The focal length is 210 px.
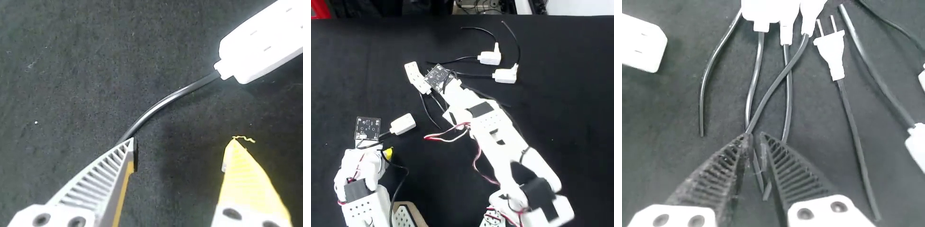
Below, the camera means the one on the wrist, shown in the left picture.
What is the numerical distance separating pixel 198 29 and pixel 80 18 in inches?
3.80

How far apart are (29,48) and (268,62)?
18.4cm

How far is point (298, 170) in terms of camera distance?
12.1cm

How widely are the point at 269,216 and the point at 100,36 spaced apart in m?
0.156

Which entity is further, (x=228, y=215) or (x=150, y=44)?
(x=150, y=44)

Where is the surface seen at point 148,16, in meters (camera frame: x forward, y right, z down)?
(0.161, 0.001, -0.071)

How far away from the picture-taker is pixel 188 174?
0.136 metres

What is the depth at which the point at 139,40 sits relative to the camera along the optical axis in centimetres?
16.0

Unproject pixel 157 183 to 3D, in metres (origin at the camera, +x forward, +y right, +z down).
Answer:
(0.140, 0.007, 0.047)

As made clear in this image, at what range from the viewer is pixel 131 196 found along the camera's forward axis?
0.144m

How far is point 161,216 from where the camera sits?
0.136 meters

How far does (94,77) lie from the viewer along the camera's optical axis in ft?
0.543

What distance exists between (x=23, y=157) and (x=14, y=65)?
8.1 centimetres

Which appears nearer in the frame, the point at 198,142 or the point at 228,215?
the point at 228,215

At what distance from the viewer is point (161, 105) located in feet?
0.473

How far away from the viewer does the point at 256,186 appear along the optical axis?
0.086 metres

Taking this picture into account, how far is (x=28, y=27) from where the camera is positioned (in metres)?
0.192

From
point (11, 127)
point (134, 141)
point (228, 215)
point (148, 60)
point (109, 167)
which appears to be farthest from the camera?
point (11, 127)

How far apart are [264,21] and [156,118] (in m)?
0.084

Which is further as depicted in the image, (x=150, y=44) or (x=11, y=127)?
(x=11, y=127)

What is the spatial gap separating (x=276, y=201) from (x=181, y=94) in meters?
0.080

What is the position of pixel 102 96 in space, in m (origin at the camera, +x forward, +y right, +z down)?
(0.161, -0.033, -0.011)

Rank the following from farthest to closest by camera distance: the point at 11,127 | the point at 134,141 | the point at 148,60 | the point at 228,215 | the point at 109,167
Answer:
the point at 11,127 → the point at 148,60 → the point at 134,141 → the point at 109,167 → the point at 228,215
